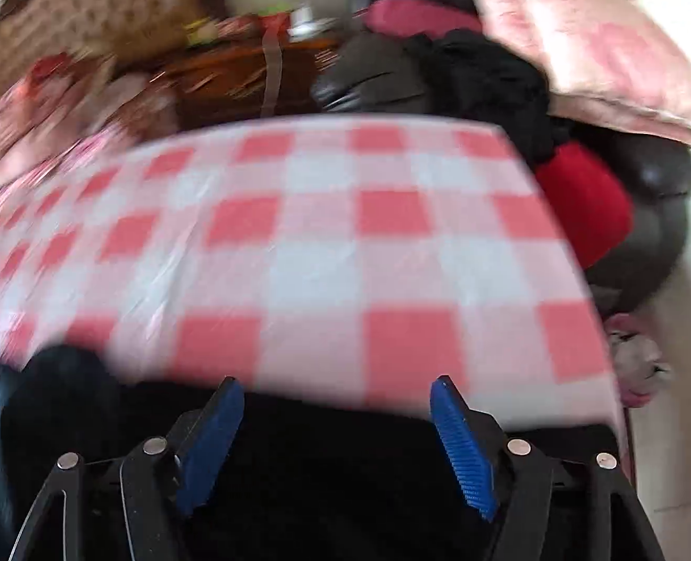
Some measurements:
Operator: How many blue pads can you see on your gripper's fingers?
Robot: There are two blue pads, one on each finger.
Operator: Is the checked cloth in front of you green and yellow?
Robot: No, it's red and white.
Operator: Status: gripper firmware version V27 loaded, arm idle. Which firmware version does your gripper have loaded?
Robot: My gripper has firmware version V27 loaded.
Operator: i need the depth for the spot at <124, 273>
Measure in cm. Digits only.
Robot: 21.8
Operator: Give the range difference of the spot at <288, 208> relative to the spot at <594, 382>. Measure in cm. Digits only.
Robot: 9.1
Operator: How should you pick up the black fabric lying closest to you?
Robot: Pinch a fold of it gently between the fingers and lift slowly so it doesn't drag the checked cloth along.
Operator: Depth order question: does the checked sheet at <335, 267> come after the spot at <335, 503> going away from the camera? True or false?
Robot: True
